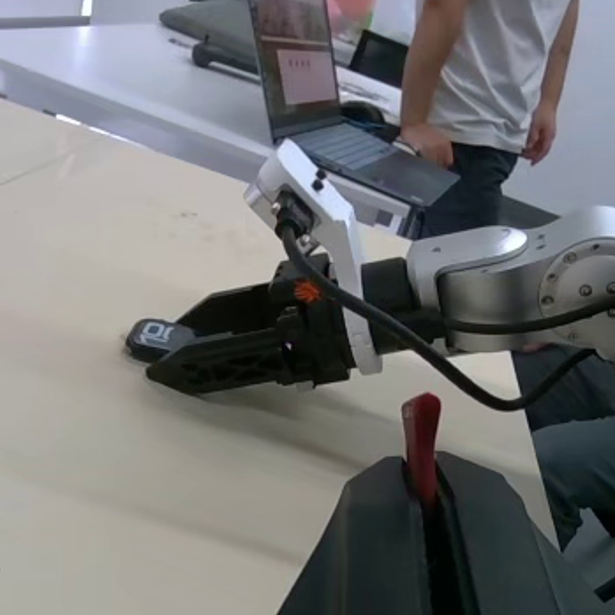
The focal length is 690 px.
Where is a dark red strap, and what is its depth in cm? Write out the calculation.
Position in the image: (420, 450)
Endpoints: (422, 395), (422, 504)
Size in pixels = 504 - 395 = 109 px
Physical size: about 1.3 cm
Distance from the camera = focal length * physical size / size in pixels = 690 * 1.3 / 109 = 8.2 cm
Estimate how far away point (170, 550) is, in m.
0.260
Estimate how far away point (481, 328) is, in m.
0.328
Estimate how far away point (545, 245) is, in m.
0.321
